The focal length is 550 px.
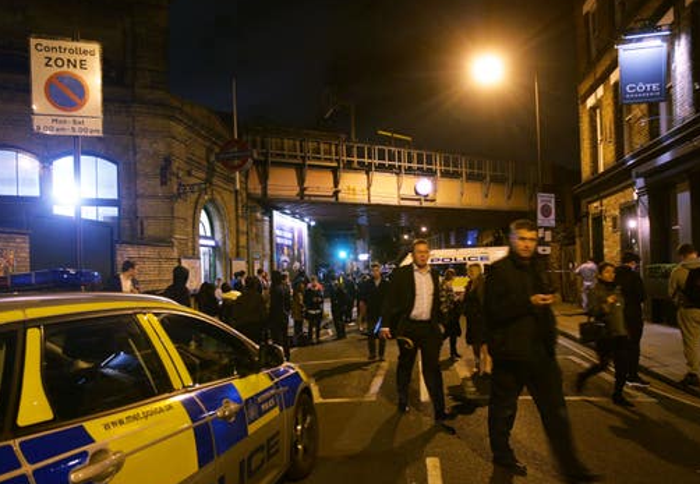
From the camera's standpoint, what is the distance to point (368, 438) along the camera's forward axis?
17.3ft

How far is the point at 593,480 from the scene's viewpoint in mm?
4069

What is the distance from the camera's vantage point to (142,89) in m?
15.4

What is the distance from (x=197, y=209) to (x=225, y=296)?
685 centimetres

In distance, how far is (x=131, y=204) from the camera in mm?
14960

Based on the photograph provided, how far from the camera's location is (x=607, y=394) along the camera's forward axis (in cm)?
698

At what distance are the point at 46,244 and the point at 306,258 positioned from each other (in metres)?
22.7

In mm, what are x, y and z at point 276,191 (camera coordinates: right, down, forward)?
(-2984, -2023, 22403)

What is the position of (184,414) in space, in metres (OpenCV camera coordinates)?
(-0.81, 0.85, 2.64)

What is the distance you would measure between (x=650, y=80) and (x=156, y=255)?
12.8 m

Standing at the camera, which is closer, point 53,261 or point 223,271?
point 53,261

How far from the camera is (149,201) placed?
15.1 metres

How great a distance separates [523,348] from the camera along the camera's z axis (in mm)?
4172

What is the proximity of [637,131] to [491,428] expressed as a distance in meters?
14.5

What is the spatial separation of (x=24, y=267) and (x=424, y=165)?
19386 millimetres

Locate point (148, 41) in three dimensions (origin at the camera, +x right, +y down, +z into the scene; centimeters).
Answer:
(-582, -578, 1595)

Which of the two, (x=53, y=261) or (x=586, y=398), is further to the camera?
(x=53, y=261)

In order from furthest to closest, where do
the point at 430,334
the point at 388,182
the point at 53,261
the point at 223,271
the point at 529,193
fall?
the point at 529,193
the point at 388,182
the point at 223,271
the point at 53,261
the point at 430,334

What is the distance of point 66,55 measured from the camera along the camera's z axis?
679 centimetres

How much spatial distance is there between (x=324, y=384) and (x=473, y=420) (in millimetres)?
2785

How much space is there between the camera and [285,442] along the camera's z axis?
393 cm

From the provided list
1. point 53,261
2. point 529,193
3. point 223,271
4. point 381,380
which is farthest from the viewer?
point 529,193

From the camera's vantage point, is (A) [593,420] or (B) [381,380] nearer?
(A) [593,420]
